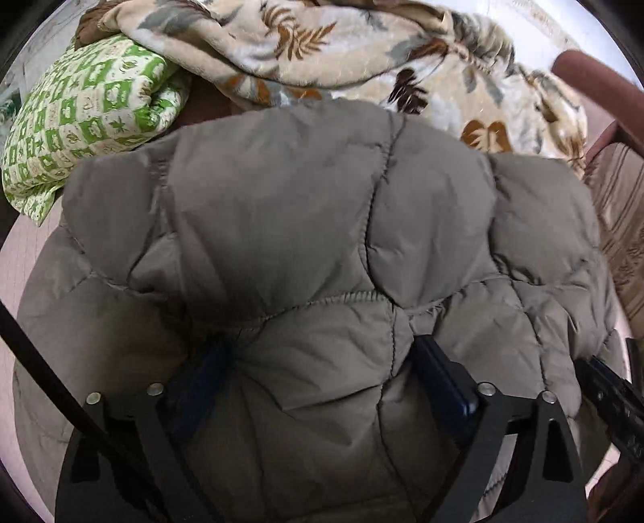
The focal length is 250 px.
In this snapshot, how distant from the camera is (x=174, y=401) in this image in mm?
61

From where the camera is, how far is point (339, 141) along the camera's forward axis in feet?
0.295

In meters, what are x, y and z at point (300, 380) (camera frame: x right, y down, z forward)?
(-0.008, 0.044, 0.090)

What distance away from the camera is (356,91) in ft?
0.812

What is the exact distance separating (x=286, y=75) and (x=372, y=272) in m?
0.262

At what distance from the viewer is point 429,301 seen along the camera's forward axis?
0.368 feet

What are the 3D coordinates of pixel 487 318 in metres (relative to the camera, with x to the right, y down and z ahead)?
(0.086, 0.026, 0.106)

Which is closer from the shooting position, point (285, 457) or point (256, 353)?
point (285, 457)

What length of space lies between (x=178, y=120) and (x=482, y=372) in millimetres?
425

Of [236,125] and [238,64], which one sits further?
[238,64]

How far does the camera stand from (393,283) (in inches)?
4.01

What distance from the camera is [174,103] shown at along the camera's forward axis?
0.220 m

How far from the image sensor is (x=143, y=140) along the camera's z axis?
0.719 feet

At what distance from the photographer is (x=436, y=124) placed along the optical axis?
278 mm

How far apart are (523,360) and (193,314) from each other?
163 mm

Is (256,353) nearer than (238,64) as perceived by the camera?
Yes

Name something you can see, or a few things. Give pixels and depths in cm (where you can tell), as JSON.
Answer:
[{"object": "jacket", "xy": [322, 250], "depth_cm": 9.5}, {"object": "blanket", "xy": [322, 52]}]

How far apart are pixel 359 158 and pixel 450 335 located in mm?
91
